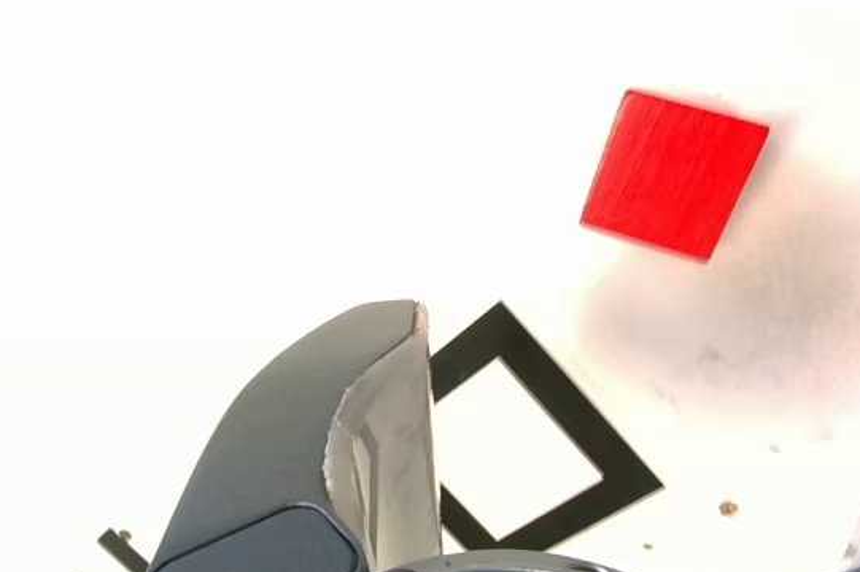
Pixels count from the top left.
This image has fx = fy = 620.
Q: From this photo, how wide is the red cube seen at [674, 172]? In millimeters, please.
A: 41 mm
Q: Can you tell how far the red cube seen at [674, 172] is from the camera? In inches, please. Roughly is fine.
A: 7 in
